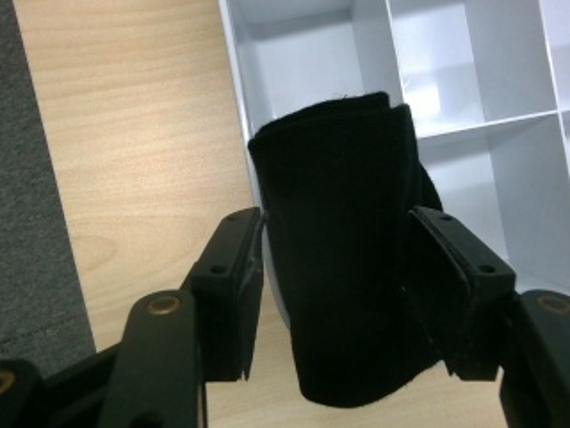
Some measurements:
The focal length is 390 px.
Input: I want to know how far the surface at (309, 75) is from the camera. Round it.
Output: ~20 centimeters
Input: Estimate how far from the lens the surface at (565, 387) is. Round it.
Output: ~5 centimeters
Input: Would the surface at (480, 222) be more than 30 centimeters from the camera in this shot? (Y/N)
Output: N
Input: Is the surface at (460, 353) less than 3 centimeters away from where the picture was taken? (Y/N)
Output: N
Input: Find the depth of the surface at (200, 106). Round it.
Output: ~20 centimeters
